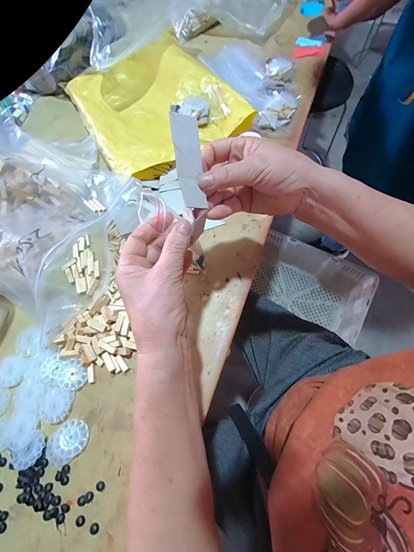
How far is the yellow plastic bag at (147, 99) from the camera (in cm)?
49.4
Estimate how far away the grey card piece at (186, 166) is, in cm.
23.7
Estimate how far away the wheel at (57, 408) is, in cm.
32.3
